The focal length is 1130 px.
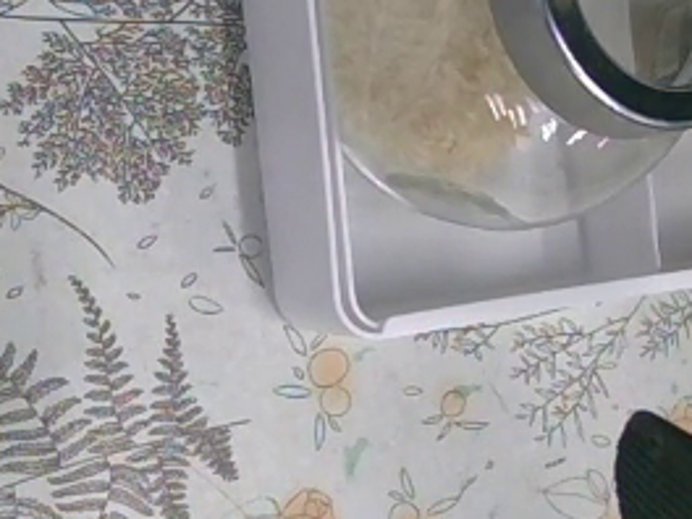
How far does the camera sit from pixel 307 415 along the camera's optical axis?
12.59 inches

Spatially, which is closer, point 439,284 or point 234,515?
point 234,515

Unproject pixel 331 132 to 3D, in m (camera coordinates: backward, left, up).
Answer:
(-0.278, 0.004, 0.031)

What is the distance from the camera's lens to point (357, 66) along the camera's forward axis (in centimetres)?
28.1

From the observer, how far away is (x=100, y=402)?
0.293m

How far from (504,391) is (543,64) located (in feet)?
0.467

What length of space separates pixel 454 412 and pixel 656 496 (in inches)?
8.11

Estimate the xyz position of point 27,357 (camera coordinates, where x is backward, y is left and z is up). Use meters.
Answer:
(-0.285, 0.082, -0.025)

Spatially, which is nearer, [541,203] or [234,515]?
[541,203]

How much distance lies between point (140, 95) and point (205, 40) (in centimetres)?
2.5

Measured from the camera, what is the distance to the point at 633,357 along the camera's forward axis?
1.216 ft

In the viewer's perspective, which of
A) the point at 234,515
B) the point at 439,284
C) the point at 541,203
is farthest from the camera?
the point at 439,284

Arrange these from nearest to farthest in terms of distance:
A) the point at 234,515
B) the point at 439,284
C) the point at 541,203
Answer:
the point at 541,203 < the point at 234,515 < the point at 439,284

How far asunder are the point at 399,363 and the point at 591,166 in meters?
0.097

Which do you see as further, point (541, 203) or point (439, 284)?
point (439, 284)

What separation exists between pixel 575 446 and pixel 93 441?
155 millimetres

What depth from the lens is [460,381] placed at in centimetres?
34.2

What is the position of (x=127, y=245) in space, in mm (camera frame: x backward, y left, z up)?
(-297, 58, 4)

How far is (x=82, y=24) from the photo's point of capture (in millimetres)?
293

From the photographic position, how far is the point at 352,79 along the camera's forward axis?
11.12 inches

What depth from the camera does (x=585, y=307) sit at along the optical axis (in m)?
0.363

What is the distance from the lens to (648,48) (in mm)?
241

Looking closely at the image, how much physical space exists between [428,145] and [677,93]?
2.37 inches
